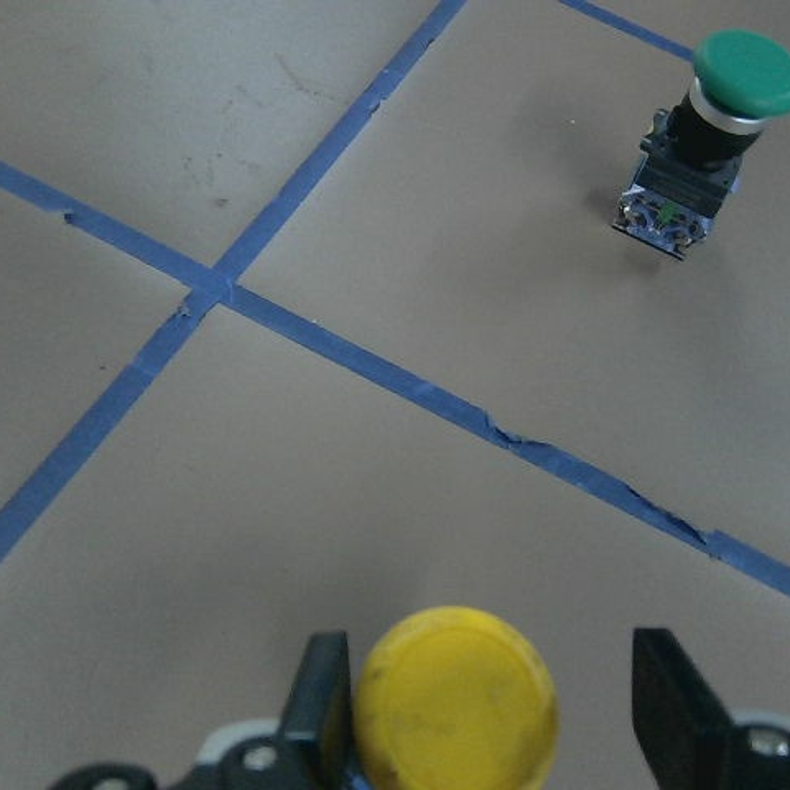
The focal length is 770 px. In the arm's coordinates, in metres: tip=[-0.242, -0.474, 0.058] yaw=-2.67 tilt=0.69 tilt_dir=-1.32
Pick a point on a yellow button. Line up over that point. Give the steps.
Yellow button: pixel (453, 703)
Where the gripper would land: (489, 670)
Gap right in the picture ≈ -0.011 m
Gap up in the picture ≈ -0.010 m
Picture right, in the arm's axes = (cos(yaw), sin(yaw)) = (cos(-2.67), sin(-2.67)) = (-0.891, -0.454)
Picture up, in the arm's axes = (-sin(yaw), cos(yaw)) = (0.454, -0.891)
Move = gap right · picture right + gap up · picture up = -0.011 · (-0.891, -0.454) + (-0.010) · (0.454, -0.891) = (0.005, 0.014) m
Target = tip + move = (-0.242, -0.474) + (0.005, 0.014) = (-0.237, -0.460) m
Distance to move = √(0.005² + 0.014²) = 0.015 m
Lined up before moving (within 0.02 m)? 0.015 < 0.02, so yes
